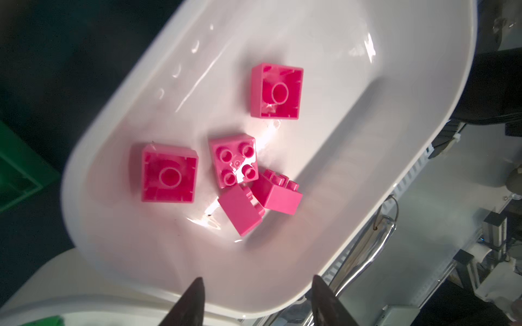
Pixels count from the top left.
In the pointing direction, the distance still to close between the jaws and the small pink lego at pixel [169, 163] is 4.6 centimeters.
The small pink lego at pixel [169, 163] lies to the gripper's left.
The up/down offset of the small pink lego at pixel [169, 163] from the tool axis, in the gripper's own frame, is 4.1 centimeters up.
